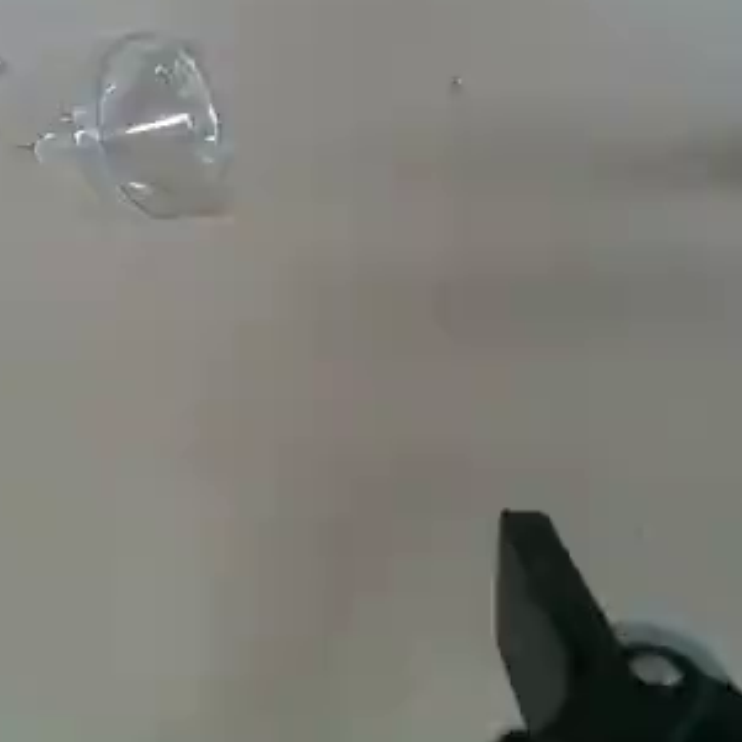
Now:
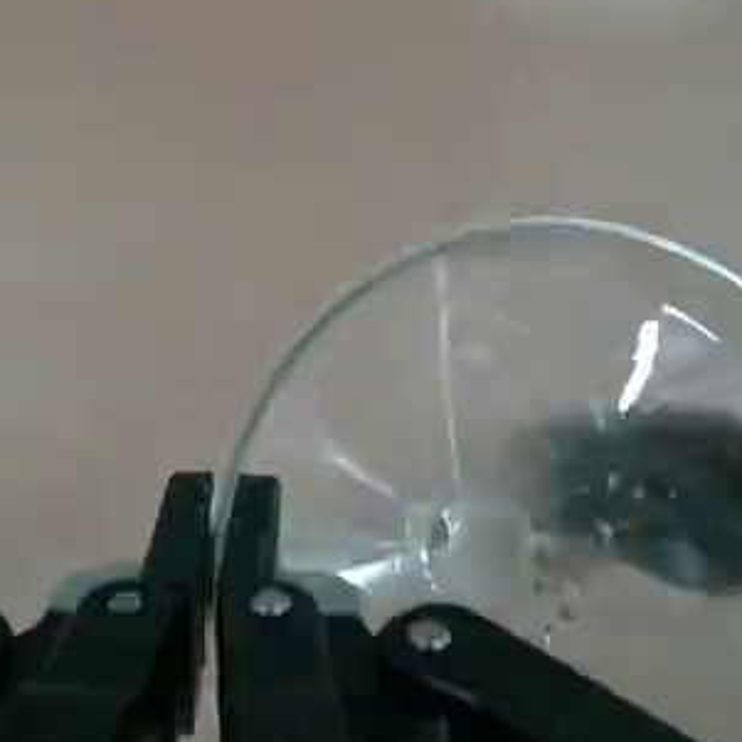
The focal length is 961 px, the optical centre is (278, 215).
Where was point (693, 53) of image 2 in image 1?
out of view
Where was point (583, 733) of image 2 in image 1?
on the gripper
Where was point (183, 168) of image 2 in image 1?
out of view
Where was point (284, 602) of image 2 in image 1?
on the gripper
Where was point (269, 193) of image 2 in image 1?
out of view
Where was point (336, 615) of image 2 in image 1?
on the gripper
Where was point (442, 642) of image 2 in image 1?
on the gripper
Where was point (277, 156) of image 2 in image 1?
out of view
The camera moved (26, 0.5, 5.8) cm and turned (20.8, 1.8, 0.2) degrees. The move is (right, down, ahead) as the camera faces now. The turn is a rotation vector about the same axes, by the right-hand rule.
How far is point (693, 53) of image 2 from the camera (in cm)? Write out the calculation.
Same point in image 1: out of view, so can't triangulate
Estimated depth ≈ 61.1 cm
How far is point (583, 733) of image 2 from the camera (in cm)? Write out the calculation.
Same point in image 1: it moves with the camera, so can't triangulate
Estimated depth ≈ 8.7 cm
